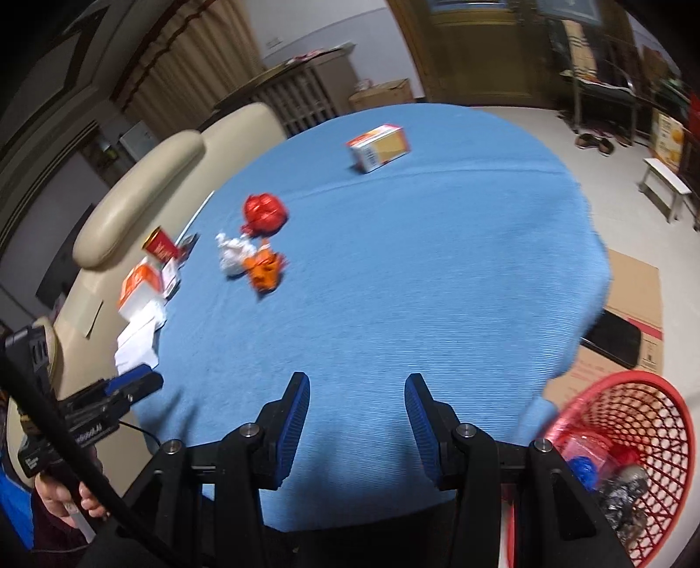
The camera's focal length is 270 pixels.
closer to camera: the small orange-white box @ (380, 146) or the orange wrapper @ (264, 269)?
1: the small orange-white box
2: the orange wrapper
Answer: 2
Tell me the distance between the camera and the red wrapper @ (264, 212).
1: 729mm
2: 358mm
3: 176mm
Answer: 2
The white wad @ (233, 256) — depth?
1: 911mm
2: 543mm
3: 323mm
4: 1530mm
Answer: 3
